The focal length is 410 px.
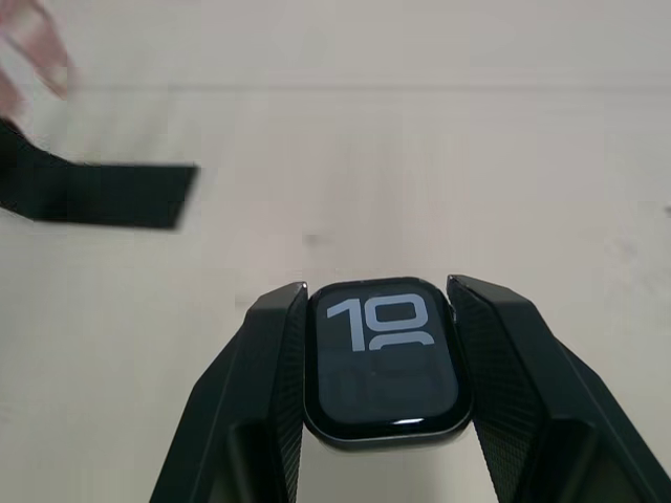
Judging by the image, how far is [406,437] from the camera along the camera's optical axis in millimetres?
78

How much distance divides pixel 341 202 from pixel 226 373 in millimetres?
197

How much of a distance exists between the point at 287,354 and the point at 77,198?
0.839 ft

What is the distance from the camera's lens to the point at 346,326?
0.302 feet

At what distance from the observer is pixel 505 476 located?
70 mm

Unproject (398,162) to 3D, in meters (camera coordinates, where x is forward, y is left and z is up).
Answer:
(0.272, -0.042, 0.059)

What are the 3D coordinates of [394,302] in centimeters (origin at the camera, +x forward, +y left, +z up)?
(9.5, -1.4, -1.1)

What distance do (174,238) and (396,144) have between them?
0.16m

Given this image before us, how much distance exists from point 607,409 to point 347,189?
0.21 m

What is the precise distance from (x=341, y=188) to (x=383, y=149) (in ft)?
0.15

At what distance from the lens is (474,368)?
3.26 inches

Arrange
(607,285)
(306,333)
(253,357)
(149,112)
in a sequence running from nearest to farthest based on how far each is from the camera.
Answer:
1. (253,357)
2. (306,333)
3. (607,285)
4. (149,112)

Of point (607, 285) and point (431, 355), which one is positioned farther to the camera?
point (607, 285)

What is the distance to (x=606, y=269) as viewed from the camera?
220 mm

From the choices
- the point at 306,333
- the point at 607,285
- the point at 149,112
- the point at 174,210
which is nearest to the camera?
the point at 306,333

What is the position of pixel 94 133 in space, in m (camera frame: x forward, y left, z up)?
(0.305, 0.179, 0.089)

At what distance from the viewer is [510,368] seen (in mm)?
66

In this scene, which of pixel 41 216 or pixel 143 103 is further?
pixel 143 103

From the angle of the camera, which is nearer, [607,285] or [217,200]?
[607,285]

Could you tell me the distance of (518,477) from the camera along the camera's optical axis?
66mm

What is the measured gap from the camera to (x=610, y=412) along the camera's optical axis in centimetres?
6.0

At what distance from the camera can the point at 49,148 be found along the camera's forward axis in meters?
0.30

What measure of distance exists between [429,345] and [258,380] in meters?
0.04
